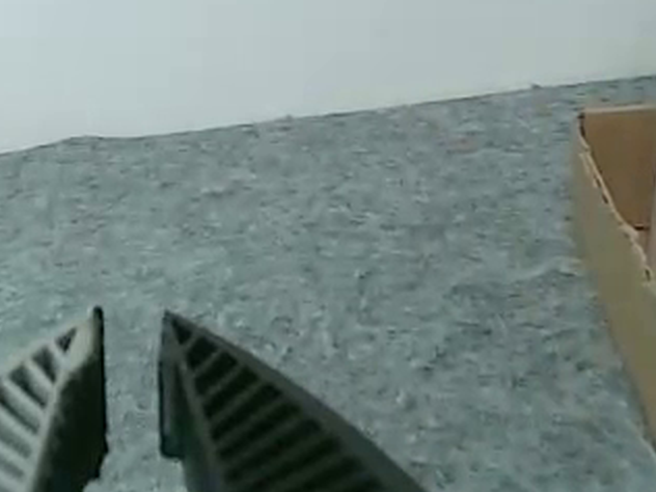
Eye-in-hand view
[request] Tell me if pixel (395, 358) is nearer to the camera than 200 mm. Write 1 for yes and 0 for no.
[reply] 0
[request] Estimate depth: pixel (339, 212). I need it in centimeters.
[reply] approx. 41.2 cm
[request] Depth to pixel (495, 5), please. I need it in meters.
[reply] approx. 0.468 m
